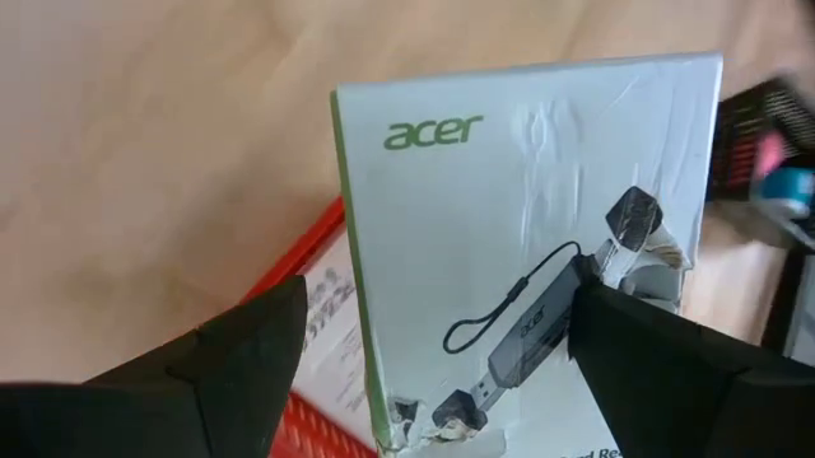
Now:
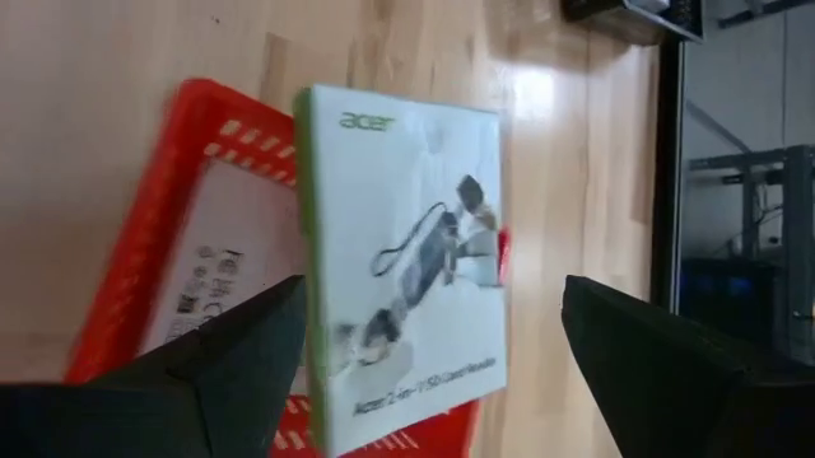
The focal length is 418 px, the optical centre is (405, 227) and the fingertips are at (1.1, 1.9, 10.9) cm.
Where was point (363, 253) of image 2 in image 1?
[432, 325]
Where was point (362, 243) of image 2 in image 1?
[429, 313]
